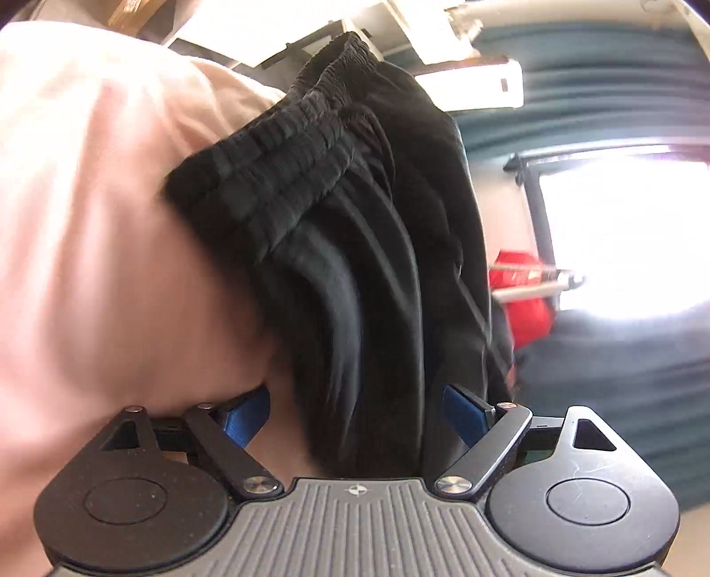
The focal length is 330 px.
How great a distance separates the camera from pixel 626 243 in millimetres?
1285

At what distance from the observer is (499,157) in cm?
147.0

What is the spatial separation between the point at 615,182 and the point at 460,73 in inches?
44.23

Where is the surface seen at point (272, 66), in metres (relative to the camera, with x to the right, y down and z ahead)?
(-0.382, -1.115, 1.212)

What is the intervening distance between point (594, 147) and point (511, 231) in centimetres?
70.8

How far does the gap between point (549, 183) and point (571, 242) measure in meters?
0.330

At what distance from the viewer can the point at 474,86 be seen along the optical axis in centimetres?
93.9

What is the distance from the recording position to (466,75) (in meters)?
0.871

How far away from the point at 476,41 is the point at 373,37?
599 millimetres

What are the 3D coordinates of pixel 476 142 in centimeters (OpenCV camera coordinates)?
(63.1, -84.8, 148.9)

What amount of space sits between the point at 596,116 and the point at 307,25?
1448 mm

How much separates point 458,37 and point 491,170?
0.734 meters

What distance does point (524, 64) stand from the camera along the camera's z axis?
4.182 feet

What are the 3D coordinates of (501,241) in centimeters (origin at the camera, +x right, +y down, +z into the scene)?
(76.0, -33.5, 157.7)

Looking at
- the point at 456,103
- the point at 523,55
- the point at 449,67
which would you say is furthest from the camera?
the point at 523,55

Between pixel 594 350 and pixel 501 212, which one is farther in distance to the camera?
pixel 501 212

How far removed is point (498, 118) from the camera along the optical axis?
4.617 ft

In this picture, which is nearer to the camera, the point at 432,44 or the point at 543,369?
the point at 432,44

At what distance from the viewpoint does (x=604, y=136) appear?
1.158 m

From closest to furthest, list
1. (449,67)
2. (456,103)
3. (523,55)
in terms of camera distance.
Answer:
(449,67) → (456,103) → (523,55)

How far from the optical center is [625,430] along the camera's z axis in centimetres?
121.3

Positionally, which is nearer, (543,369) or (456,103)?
(456,103)

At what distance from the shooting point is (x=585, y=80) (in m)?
1.143
